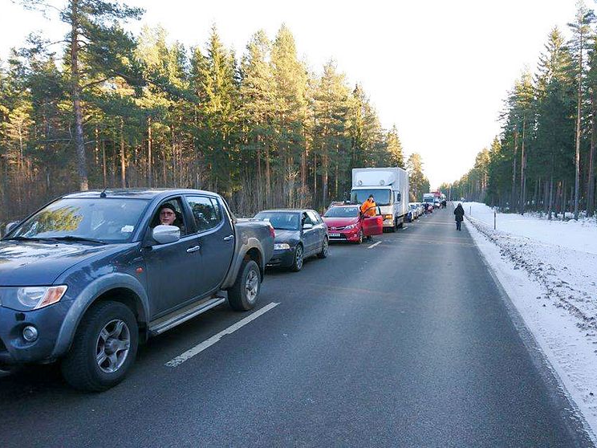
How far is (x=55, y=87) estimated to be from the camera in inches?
836

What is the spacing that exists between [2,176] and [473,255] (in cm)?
3536

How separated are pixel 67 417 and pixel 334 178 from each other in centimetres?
5970

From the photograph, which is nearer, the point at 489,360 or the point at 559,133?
the point at 489,360

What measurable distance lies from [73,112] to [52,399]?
2267 cm

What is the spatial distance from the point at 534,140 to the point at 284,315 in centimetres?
4740

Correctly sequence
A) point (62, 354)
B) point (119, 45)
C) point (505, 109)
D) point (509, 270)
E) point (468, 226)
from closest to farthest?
1. point (62, 354)
2. point (509, 270)
3. point (119, 45)
4. point (468, 226)
5. point (505, 109)

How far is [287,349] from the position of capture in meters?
5.31

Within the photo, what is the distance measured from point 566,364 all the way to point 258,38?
4235 cm

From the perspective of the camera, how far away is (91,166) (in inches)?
1368

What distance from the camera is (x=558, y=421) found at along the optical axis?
3.43 metres

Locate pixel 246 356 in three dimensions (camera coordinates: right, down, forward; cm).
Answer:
(-59, 155, 508)

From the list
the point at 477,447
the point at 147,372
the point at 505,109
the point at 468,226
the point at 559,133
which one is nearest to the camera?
the point at 477,447

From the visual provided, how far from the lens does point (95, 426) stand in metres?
3.54

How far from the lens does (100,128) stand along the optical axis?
33.4m

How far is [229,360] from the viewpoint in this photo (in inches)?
196

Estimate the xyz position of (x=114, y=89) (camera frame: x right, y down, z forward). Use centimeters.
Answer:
(-1027, -755, 2508)

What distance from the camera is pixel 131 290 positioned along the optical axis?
441 centimetres

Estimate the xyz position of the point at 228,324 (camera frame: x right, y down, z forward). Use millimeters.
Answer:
(-1020, 1482, 6438)

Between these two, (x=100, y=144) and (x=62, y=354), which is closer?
(x=62, y=354)

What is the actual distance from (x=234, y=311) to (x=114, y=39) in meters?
18.8

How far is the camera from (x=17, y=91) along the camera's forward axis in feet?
77.2

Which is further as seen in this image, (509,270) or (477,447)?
(509,270)
